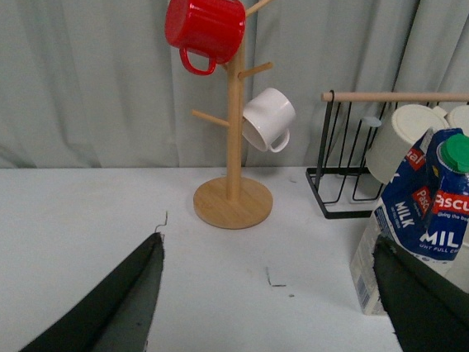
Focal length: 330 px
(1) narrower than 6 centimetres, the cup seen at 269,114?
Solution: no
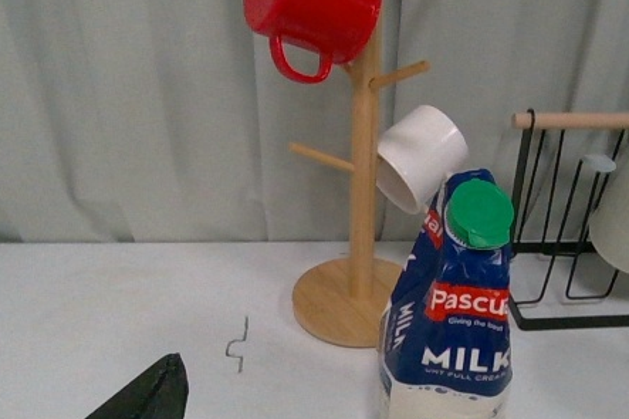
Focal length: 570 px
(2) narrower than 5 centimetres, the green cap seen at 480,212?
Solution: yes
